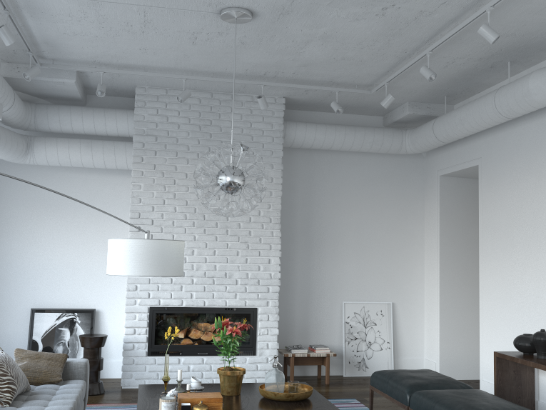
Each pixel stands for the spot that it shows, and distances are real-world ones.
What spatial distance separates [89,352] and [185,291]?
1.14 meters

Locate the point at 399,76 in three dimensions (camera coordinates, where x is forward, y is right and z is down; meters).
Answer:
(6.31, 1.27, -1.28)

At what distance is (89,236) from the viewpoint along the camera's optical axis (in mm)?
7248

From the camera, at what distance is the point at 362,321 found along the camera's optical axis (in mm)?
7737

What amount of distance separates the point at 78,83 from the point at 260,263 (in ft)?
8.90

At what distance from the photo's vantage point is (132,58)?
19.6 feet

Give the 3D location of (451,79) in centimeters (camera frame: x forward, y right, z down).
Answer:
(635, 180, -127)

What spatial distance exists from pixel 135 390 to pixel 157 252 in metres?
3.60

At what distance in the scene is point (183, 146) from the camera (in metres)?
6.93

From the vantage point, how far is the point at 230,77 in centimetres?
650

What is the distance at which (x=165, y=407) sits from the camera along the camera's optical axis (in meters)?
3.89

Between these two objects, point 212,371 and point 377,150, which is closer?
point 212,371

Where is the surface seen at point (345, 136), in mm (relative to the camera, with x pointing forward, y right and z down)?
(7423, 857, -810)

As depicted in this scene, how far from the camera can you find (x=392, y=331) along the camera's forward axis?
7.78 m

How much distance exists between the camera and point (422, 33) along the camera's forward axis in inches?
200

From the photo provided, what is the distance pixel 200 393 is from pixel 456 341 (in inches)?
172

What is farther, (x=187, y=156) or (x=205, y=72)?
(x=187, y=156)

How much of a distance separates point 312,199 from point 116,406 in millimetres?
3352

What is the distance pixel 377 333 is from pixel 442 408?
11.8ft

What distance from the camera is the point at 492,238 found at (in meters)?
6.43

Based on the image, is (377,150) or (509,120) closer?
(509,120)

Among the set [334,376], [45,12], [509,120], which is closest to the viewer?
[45,12]

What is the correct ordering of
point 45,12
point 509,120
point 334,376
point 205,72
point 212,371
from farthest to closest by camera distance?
1. point 334,376
2. point 212,371
3. point 205,72
4. point 509,120
5. point 45,12
